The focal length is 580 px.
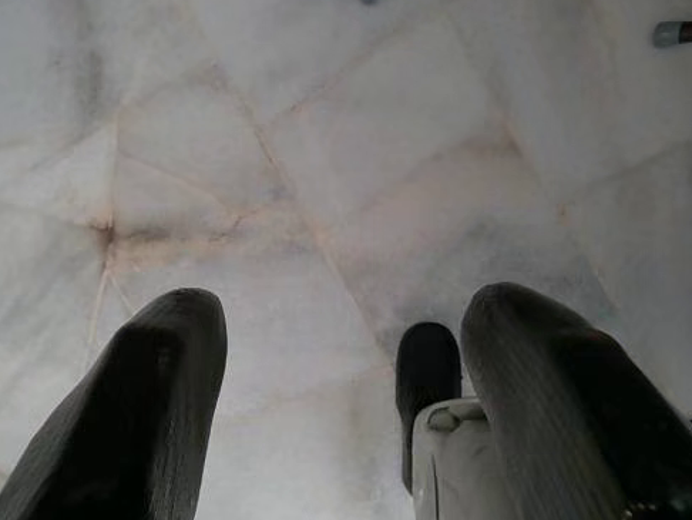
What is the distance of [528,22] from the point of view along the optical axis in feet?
2.288

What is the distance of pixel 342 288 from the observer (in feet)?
2.222

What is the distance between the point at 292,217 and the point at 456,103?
9.19 inches

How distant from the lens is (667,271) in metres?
0.670

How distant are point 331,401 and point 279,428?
68 millimetres

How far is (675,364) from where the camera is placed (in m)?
0.663

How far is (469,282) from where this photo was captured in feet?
2.209

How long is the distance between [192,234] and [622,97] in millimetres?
525

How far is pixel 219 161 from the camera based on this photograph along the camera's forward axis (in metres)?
0.696

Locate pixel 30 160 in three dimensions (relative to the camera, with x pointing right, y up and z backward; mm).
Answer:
(-401, 127, -710)

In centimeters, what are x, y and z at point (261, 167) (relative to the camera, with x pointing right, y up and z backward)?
(-10.3, 11.1, -69.3)

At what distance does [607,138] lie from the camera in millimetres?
683

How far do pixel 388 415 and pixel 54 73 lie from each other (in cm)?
59.4

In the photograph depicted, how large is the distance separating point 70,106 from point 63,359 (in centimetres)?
31.9

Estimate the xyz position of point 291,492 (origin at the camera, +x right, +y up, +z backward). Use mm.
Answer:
(-64, -269, -662)

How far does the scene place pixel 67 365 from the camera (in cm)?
68.7

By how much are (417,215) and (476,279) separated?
0.099 meters

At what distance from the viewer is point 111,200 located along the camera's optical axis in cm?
69.9
